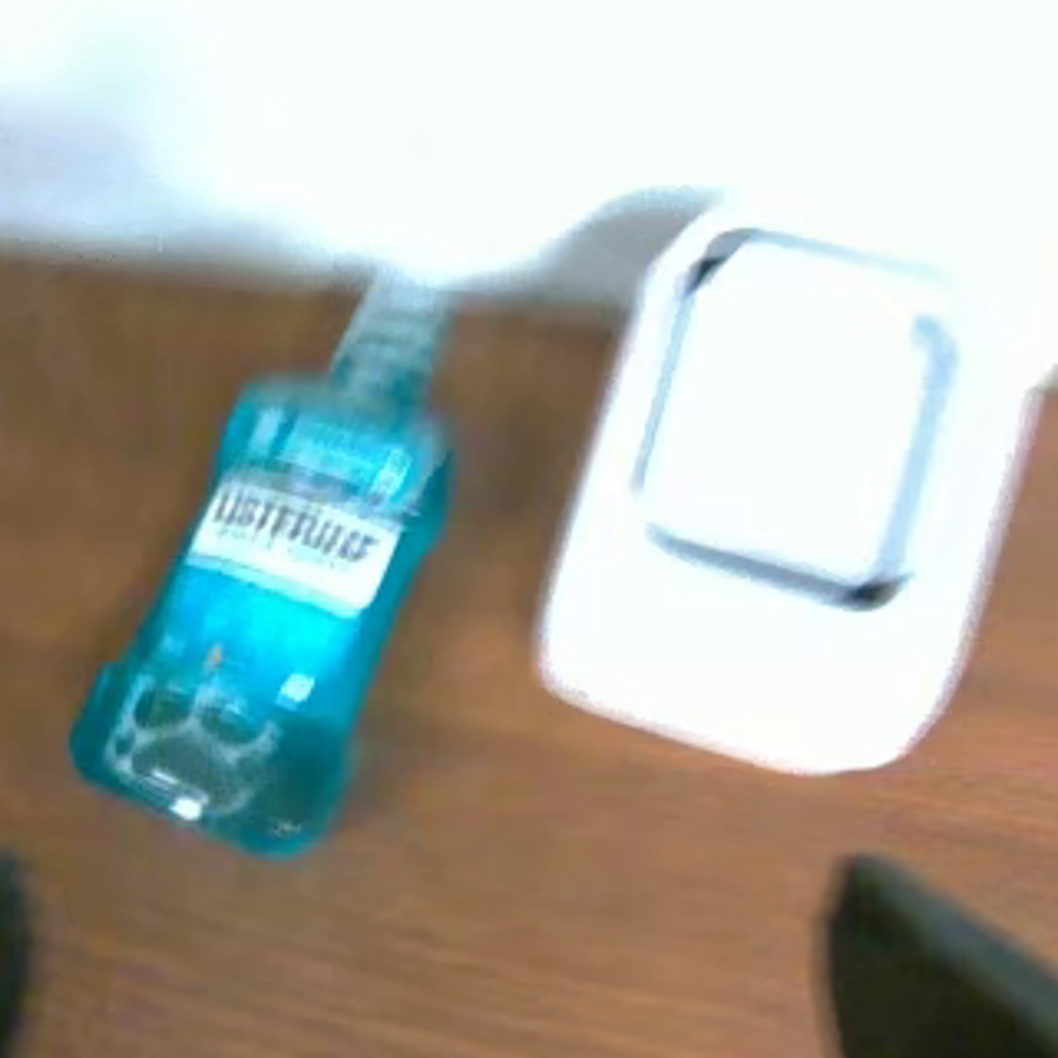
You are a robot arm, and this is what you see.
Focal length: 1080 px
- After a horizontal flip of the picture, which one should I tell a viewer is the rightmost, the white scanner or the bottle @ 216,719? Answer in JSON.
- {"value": "the bottle"}
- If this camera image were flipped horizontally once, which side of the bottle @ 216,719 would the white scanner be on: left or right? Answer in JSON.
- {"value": "left"}
